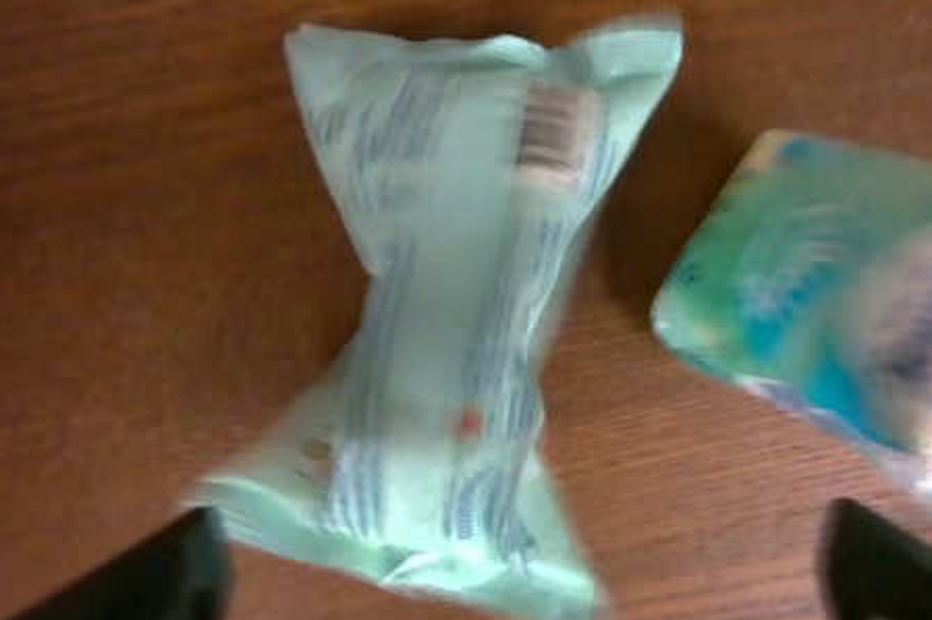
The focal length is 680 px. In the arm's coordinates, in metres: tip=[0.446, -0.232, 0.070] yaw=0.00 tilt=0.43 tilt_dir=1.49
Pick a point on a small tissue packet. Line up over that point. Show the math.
Small tissue packet: pixel (474, 133)
Going straight down, the gripper lands at: (518, 483)
Offset right in the image ~ -0.009 m
Offset up in the image ~ 0.066 m
Image right, in the arm's axes = (cos(yaw), sin(yaw)) = (cos(0.00), sin(0.00)) = (1.000, 0.000)
Image up, in the arm's axes = (-sin(yaw), cos(yaw)) = (0.000, 1.000)
Move = offset right * image right + offset up * image up = -0.009 * (1.000, 0.000) + 0.066 * (0.000, 1.000) = (-0.009, 0.066) m
Target = tip + move = (0.446, -0.232) + (-0.009, 0.066) = (0.437, -0.166) m
Length of the move = sqrt((-0.009)**2 + 0.066**2) = 0.067 m
Lined up before moving (within 0.02 m)? 0.067 >= 0.02, so no
